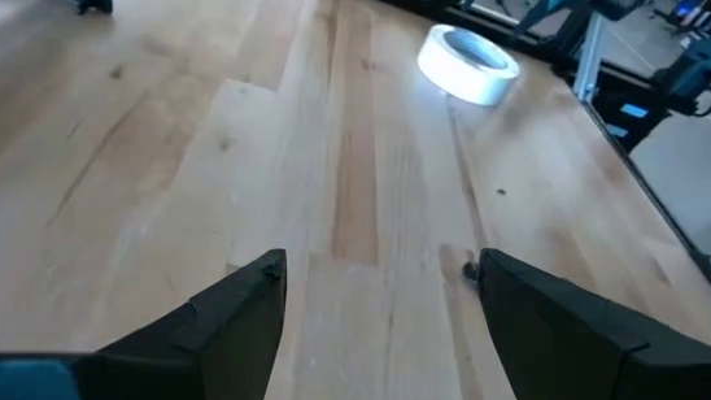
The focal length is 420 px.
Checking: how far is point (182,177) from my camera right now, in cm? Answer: ~25.5 centimeters.
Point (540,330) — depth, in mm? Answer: ~80 millimeters.
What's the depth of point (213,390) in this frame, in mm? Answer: ~62 millimeters.
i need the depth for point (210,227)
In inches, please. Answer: ~9.3 inches.
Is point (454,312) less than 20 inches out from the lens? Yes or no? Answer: Yes.
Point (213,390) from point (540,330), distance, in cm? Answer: ~5.9 centimeters.
